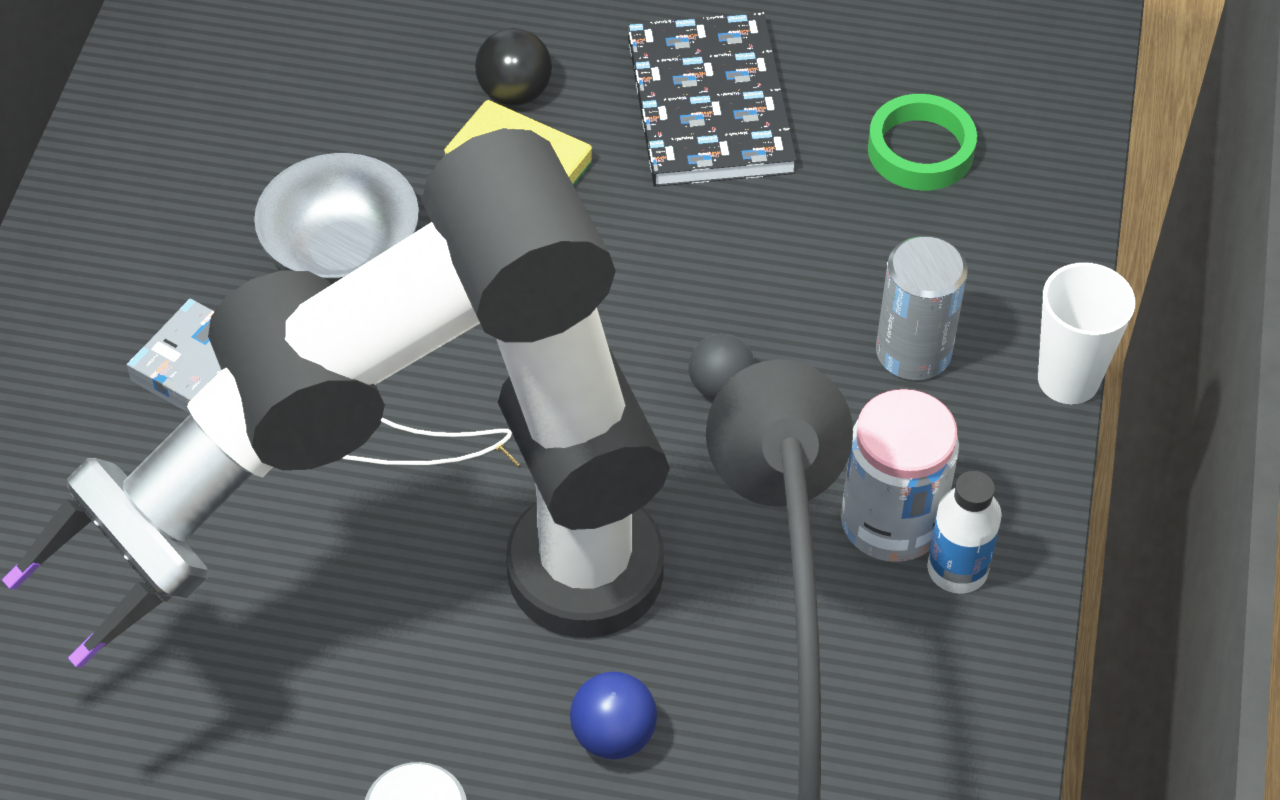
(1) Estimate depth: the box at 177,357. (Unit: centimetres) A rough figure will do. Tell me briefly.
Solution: Close to 206 cm.
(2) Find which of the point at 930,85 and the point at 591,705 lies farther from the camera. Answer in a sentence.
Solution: The more distant is the point at 930,85.
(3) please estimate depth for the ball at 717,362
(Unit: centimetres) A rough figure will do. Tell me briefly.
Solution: Close to 203 cm.
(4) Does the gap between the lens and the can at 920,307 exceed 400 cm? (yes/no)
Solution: No.
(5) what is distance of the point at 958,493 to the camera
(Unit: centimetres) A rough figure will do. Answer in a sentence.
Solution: It's about 188 cm away.
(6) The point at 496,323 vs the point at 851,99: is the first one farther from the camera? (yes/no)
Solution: No.
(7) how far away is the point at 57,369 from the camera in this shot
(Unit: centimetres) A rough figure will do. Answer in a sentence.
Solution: The depth is 209 cm.
